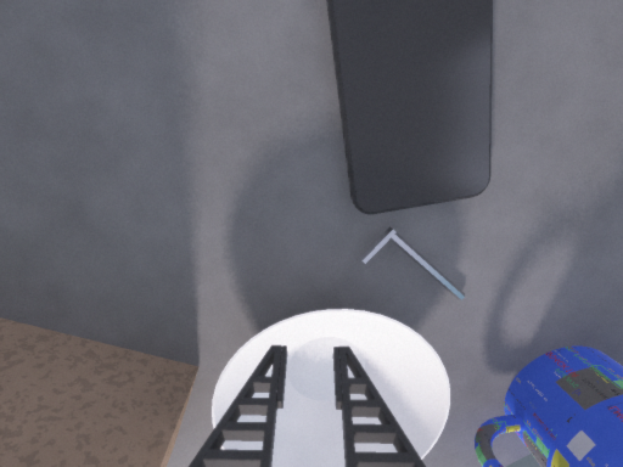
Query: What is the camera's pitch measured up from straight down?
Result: 18 deg.
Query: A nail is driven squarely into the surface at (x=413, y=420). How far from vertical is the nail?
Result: 44 deg.
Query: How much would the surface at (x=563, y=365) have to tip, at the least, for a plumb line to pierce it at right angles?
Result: 89 deg.
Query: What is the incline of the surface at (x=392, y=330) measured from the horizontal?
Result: 47 deg.
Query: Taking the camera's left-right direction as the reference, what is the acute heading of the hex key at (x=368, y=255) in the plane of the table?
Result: 41 deg.
